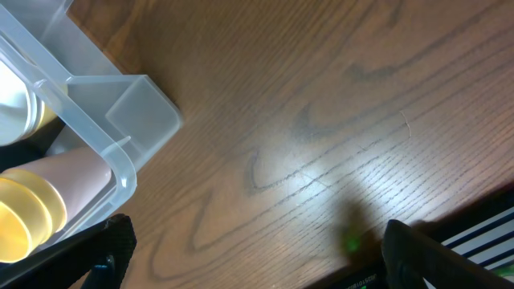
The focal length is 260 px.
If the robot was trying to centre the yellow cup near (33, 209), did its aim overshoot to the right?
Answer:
yes
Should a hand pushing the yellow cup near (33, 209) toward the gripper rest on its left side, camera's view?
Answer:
yes
